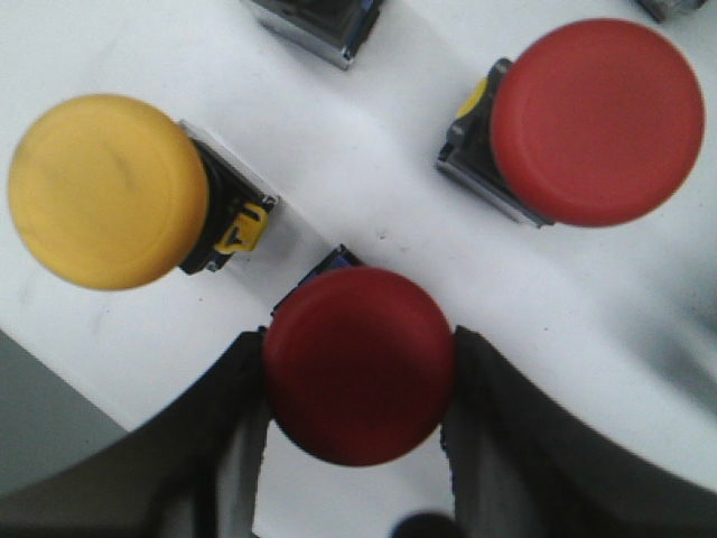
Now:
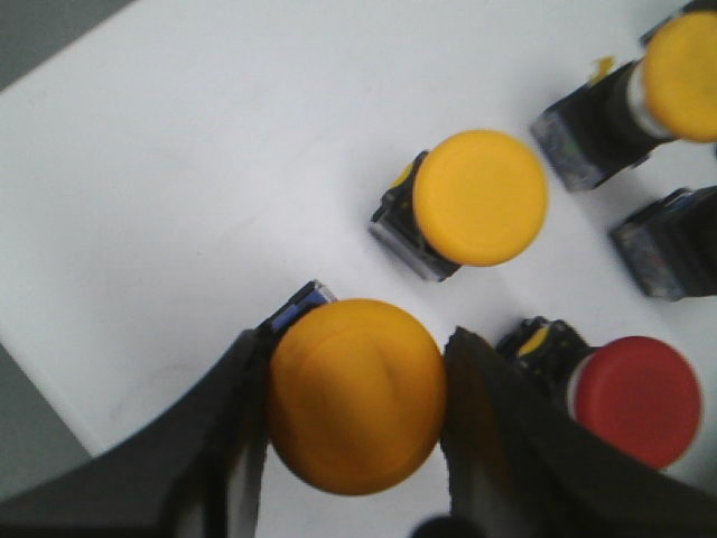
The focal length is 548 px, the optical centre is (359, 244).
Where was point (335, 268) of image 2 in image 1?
[228, 82]
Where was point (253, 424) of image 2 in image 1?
on the gripper
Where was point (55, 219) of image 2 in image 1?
out of view
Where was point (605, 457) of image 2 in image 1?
on the gripper
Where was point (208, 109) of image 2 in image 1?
out of view
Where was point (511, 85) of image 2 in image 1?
out of view
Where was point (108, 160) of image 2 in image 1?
out of view
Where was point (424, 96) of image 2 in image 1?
out of view
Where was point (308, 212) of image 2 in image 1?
[178, 18]
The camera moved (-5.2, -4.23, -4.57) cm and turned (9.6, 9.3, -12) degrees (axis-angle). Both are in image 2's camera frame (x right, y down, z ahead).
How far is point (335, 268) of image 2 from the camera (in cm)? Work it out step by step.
In image 1: (228, 82)
Lens distortion: small
With the camera's turn undone = (228, 82) rotated by (-9.6, -9.3, 12) degrees = (165, 139)
Shift in x = 165 - 335 = -170 px
Pixels from centre = 165 - 359 = -194 px
Depth = (focal length * move right - pixels from centre * move ahead) / shift = (548 * (-5.2) - (-194) * (-4.57)) / (-170) = (-2849.6 - 886.58) / (-170) = -3736.18 / (-170) = 22.0 cm
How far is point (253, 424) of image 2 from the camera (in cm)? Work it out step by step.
In image 1: it moves with the camera, so can't triangulate
Depth ≈ 10.7 cm
